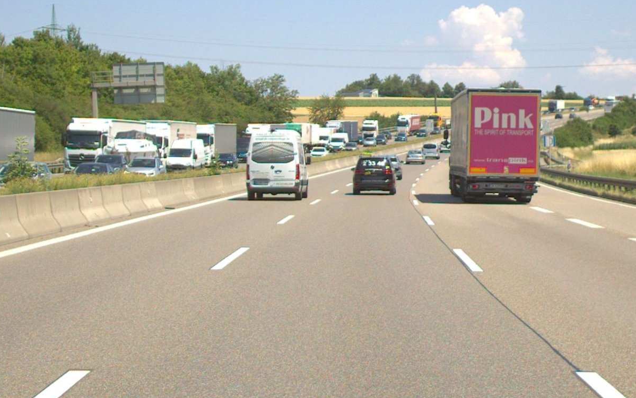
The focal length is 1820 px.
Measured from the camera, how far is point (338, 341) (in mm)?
15015

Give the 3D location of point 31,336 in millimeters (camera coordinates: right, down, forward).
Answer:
(-2403, 1147, 15321)

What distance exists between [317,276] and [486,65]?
39.7 meters

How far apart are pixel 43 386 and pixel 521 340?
4.67 meters

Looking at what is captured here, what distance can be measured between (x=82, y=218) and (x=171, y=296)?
61.1ft

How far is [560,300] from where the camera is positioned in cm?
1934

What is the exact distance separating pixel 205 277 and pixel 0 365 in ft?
31.1

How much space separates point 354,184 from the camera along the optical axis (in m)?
74.9

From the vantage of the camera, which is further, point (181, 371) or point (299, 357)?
point (299, 357)

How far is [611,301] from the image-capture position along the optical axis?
1938 cm

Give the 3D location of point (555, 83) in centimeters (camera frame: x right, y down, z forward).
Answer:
(809, -391, 6175)

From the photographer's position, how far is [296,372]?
42.3 ft

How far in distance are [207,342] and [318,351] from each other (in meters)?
1.06

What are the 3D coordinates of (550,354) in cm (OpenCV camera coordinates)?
(181, 120, 1411)

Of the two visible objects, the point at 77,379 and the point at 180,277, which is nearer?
the point at 77,379

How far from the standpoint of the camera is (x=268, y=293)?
1983 cm

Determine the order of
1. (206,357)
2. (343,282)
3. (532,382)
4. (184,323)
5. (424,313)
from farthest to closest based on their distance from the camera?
(343,282), (424,313), (184,323), (206,357), (532,382)

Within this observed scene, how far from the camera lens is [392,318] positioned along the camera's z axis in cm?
1725

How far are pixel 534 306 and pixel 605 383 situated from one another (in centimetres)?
643

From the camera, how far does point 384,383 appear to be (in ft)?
40.3

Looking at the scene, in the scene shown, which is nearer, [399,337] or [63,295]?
[399,337]

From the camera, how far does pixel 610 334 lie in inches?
622

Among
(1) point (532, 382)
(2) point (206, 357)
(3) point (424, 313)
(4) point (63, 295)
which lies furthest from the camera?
(4) point (63, 295)
